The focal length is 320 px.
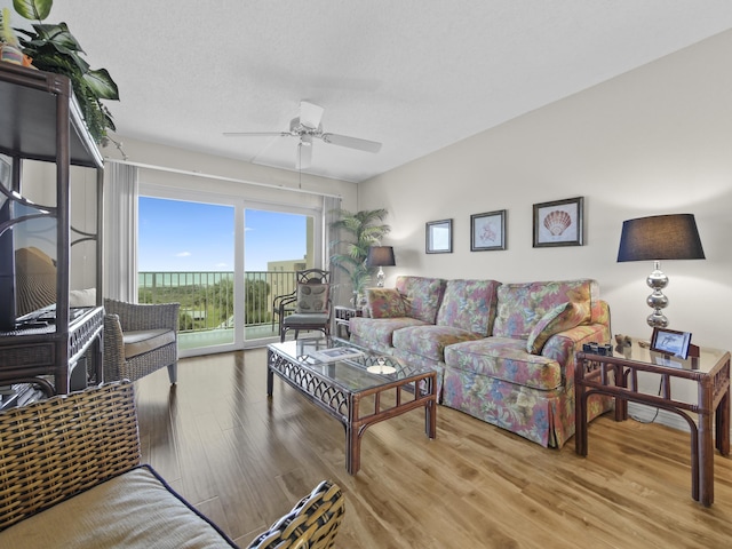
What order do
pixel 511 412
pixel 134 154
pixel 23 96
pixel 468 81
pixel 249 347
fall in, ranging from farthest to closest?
pixel 249 347 > pixel 134 154 > pixel 468 81 > pixel 511 412 > pixel 23 96

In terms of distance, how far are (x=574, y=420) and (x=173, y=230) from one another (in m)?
4.42

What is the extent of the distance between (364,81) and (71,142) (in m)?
1.87

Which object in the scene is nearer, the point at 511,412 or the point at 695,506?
the point at 695,506

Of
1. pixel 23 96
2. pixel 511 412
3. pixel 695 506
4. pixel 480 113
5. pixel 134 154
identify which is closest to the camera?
pixel 23 96

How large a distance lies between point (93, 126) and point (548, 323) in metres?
2.68

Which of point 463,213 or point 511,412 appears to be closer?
point 511,412

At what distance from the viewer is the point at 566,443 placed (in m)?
1.97

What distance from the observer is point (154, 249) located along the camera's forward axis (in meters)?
3.90

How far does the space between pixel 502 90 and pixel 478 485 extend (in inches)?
108

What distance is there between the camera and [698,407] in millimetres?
1481

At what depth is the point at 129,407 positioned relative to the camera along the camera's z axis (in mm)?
1001

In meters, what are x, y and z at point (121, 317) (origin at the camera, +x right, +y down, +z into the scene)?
(-2.15, 0.38, 2.86)

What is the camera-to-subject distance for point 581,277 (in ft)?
8.75

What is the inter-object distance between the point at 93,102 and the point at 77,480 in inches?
58.8

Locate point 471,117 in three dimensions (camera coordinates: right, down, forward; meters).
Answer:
(0.99, -1.47, 3.04)

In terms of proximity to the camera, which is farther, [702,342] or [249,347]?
[249,347]

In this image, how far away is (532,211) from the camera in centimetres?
299

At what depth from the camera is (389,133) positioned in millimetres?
3383

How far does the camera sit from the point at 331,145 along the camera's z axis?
3.70 m

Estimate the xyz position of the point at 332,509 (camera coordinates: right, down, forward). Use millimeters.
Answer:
(-49, 343, 474)

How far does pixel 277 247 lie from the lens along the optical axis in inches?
186

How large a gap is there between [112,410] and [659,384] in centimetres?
316
